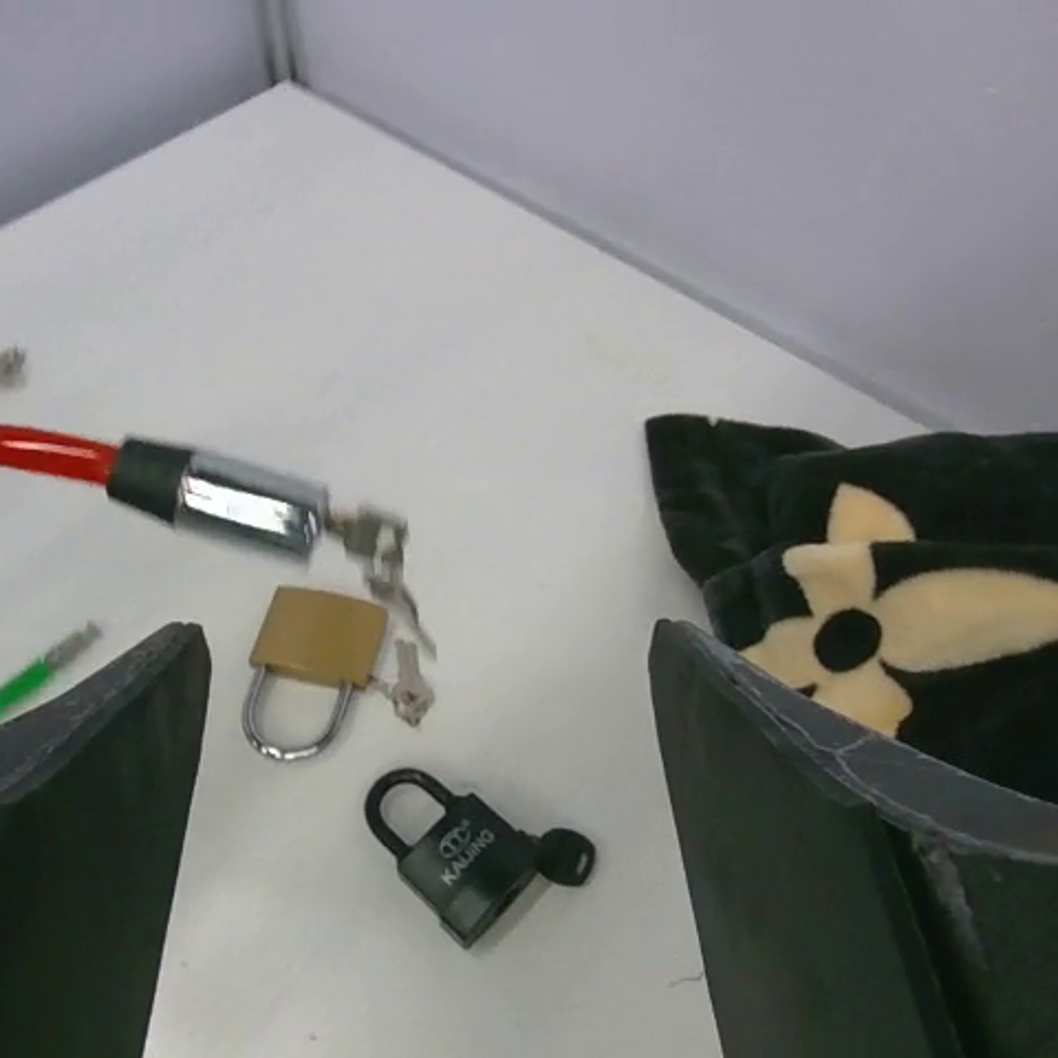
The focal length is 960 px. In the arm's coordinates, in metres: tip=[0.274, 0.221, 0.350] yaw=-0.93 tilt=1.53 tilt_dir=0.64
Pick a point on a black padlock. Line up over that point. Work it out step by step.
Black padlock: at (468, 865)
Where the gripper would land: (443, 1033)
Gap right in the image: about 0.012 m
Gap up in the image: about 0.067 m
Image right, in the arm's axes = (cos(yaw), sin(yaw)) = (cos(-0.93), sin(-0.93)) = (0.598, -0.802)
Image up, in the arm's axes = (-sin(yaw), cos(yaw)) = (0.802, 0.598)
Move = gap right * image right + gap up * image up = 0.012 * (0.598, -0.802) + 0.067 * (0.802, 0.598) = (0.061, 0.030) m
Goal = tip + move = (0.274, 0.221) + (0.061, 0.030) = (0.335, 0.251) m
Length of the move = sqrt(0.061^2 + 0.030^2) = 0.068 m
Already lined up (within 0.02 m)? 0.068 >= 0.02, so no
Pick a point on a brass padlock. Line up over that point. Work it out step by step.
Brass padlock: at (325, 629)
Where the gripper would land: (443, 1033)
Gap right in the image: about -0.064 m
Gap up in the image: about 0.201 m
Image right, in the arm's axes = (cos(yaw), sin(yaw)) = (cos(-0.93), sin(-0.93)) = (0.598, -0.802)
Image up, in the arm's axes = (-sin(yaw), cos(yaw)) = (0.802, 0.598)
Move = gap right * image right + gap up * image up = -0.064 * (0.598, -0.802) + 0.201 * (0.802, 0.598) = (0.123, 0.172) m
Goal = tip + move = (0.274, 0.221) + (0.123, 0.172) = (0.397, 0.393) m
Length of the move = sqrt(0.123^2 + 0.172^2) = 0.211 m
Already lined up (within 0.02 m)? 0.211 >= 0.02, so no
